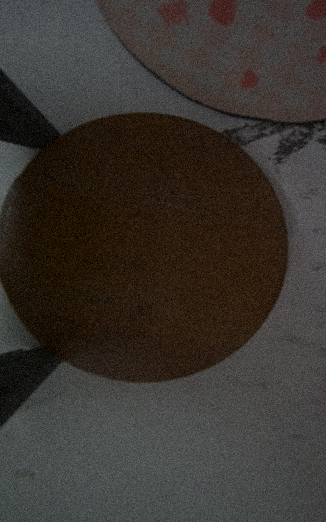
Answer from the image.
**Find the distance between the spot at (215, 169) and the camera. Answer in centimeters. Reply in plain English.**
I'd estimate 8.2cm.

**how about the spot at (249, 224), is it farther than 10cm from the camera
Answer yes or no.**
No

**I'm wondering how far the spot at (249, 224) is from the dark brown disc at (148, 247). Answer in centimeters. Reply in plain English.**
They're about 3.9cm apart.

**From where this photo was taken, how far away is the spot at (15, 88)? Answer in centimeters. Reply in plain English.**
The depth is 6.7cm.

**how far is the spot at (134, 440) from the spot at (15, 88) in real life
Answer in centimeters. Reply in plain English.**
Just about 14.4cm.

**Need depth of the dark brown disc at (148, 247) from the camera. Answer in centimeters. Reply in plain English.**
The camera is 8.5cm from the dark brown disc at (148, 247).

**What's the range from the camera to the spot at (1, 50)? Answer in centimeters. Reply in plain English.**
Roughly 9.5cm from the viewpoint.

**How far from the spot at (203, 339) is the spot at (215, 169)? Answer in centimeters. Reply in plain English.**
Straight line: 6.8cm.

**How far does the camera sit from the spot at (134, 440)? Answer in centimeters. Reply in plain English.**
Maybe 10.4cm.

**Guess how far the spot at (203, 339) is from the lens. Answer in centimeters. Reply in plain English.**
Close to 8.7cm.

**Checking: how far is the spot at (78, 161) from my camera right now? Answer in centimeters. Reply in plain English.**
Around 8.5cm.

